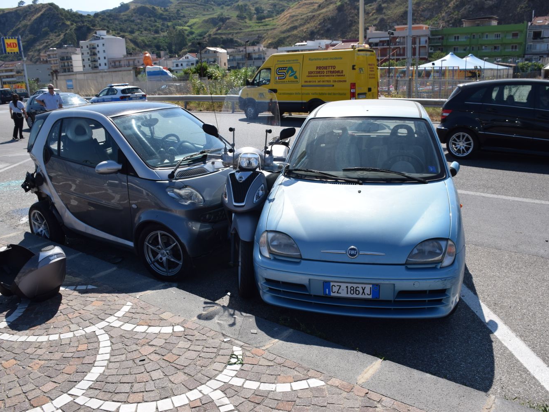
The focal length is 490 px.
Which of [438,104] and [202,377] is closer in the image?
[202,377]

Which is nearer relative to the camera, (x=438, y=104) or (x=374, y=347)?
(x=374, y=347)

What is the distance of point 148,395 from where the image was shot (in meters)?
2.92

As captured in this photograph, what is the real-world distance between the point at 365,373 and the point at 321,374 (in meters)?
0.27

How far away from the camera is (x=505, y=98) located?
1005 centimetres

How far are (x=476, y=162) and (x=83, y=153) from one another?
7946 millimetres

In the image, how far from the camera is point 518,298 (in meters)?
4.42

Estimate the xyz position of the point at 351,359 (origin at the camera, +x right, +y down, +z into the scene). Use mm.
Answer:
(504, 1000, 3212)

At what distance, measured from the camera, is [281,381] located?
299cm

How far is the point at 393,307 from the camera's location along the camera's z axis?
362 cm

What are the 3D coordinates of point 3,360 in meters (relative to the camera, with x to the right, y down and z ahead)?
(-1.85, 1.05, 3.37)

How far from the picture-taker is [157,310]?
400 cm

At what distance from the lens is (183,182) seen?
5.03 meters

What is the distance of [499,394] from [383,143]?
2.51 metres

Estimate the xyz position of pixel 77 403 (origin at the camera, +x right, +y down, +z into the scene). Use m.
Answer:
(-1.15, 1.16, 2.88)

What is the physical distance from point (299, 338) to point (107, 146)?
3.19 m

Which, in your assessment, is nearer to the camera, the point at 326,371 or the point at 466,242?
the point at 326,371

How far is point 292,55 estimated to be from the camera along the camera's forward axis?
18.9 meters

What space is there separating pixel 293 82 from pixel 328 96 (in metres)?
1.56

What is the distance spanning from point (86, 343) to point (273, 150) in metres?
2.71

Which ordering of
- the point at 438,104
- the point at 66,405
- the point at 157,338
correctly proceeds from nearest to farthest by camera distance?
the point at 66,405, the point at 157,338, the point at 438,104

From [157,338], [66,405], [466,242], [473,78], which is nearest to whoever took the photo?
[66,405]

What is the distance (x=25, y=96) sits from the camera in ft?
152
